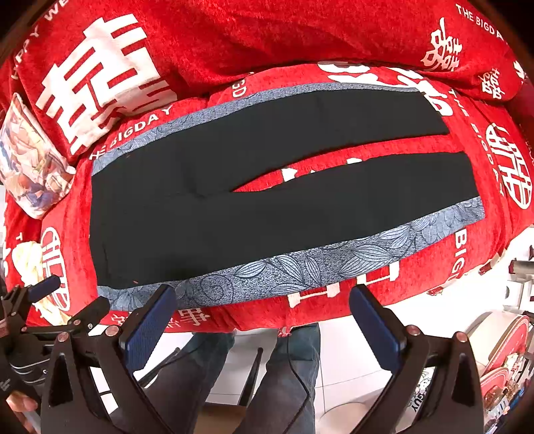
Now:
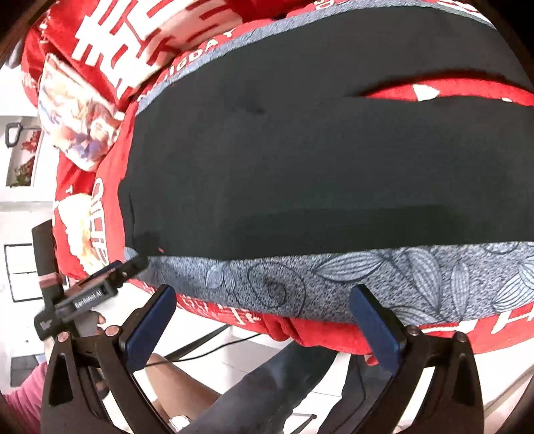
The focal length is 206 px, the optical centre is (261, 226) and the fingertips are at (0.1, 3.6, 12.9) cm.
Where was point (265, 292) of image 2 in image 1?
[211, 292]
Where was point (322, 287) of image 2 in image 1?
[240, 282]
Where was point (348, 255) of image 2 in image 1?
[249, 264]
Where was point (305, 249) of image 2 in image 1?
[227, 265]
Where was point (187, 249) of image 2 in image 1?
[156, 278]
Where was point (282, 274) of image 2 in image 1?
[219, 280]
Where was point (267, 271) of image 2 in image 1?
[210, 280]
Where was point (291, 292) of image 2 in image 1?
[225, 289]
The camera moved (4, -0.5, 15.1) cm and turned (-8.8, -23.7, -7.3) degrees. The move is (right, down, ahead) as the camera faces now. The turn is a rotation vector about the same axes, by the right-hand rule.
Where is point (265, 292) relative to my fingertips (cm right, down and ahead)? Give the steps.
Same point in image 1: (211, 292)
Lens distortion: too large to triangulate
Estimated depth: about 17.4 cm
Right of the camera: about 0.4 cm
Down from the camera: about 5.9 cm
Offset = (right, down, depth) - fingertips = (0.4, 5.9, 17.4) - (0.1, 3.6, 12.9) = (0.3, 2.3, 4.5) cm
If I closed now, would that point be between the fingertips? no
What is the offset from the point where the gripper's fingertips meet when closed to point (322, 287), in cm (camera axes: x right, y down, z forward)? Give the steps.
Same point in image 1: (240, 282)
Lens distortion: small
Without the rotation = (240, 282) rotated by (8.8, 23.7, 7.3) degrees = (322, 253)
Disparity in y = 253 - 287 = -34 px
Pixels from centre = 253 - 226 = 27 px
Depth = (focal length * move down - pixels from centre * move ahead) / disparity = (206 * (-0.5) - 27 * 15.1) / (-34) = (-103 - 407.7) / (-34) = -510.7 / (-34) = 15.0 cm
Right of the camera: about 4.8 cm
Down from the camera: about 4.8 cm
Offset = (right, down, depth) - fingertips = (4.8, 4.8, 15.0) - (0.1, 3.6, 12.9) = (4.7, 1.2, 2.1) cm
If I closed now, would that point be between the fingertips? no
